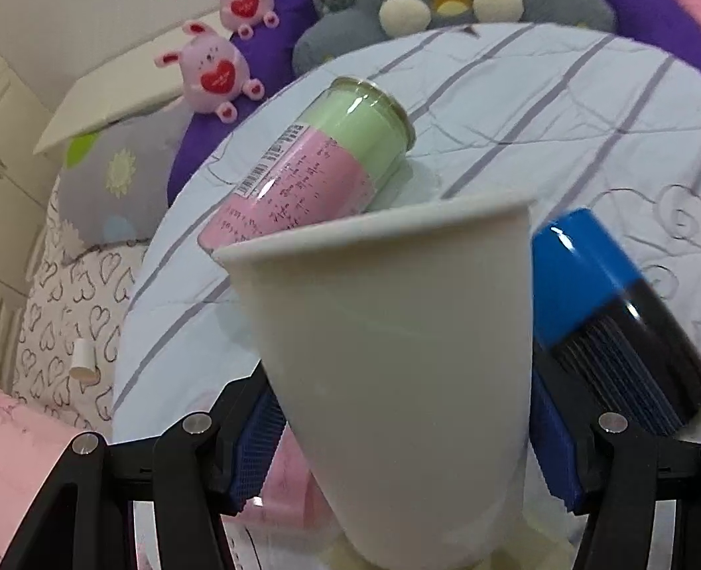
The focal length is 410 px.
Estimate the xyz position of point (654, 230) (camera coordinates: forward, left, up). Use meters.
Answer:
(0.190, -0.176, 0.027)

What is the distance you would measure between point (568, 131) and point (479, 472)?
0.24 metres

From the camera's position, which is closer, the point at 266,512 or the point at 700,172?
the point at 266,512

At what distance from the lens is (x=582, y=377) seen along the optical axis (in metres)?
0.14

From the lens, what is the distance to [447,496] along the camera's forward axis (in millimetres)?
84

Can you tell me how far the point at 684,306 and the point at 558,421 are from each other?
0.17 metres

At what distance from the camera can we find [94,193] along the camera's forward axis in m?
0.91

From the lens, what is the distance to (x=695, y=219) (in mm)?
181

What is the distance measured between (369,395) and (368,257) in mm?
27

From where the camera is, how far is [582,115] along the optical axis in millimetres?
233

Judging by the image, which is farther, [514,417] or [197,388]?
[197,388]

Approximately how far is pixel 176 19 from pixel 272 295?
55.05 inches

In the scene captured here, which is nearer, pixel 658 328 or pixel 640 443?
pixel 640 443

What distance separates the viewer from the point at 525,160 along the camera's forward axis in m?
0.23

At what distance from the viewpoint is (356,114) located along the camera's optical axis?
0.694ft

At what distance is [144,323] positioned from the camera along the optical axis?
0.910 feet

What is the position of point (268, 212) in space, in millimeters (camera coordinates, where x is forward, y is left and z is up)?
(201, 41, 35)
